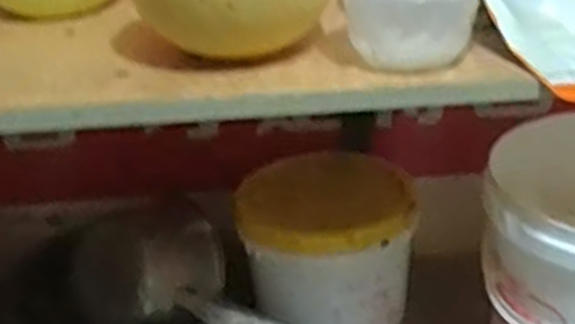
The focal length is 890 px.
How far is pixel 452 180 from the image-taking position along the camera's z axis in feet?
3.468

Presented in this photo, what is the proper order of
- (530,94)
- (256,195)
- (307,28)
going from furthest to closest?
(256,195), (307,28), (530,94)

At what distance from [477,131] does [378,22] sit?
0.456 meters

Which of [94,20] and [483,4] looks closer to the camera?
[483,4]

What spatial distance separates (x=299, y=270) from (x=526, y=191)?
9.30 inches

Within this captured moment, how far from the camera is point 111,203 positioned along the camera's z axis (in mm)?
1030

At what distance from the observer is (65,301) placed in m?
0.961

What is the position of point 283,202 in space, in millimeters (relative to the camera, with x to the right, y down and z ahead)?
(-3, 43, 968)

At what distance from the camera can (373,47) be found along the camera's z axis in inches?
24.84

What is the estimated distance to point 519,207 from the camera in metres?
0.831

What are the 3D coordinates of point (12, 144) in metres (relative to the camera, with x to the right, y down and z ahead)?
(-0.300, -0.020, 1.034)

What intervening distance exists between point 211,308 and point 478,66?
0.389 metres

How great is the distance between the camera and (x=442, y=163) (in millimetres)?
1045

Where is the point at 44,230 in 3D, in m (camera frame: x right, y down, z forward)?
(-0.291, 0.082, 1.135)

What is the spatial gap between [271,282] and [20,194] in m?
0.364

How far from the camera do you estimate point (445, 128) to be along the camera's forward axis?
1038 mm

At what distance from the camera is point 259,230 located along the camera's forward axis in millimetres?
947

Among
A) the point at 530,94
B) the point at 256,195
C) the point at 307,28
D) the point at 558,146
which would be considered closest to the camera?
the point at 530,94

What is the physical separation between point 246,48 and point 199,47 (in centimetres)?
4.2

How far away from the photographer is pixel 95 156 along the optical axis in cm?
107.6

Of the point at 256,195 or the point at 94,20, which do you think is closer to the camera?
the point at 94,20

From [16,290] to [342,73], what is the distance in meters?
0.488
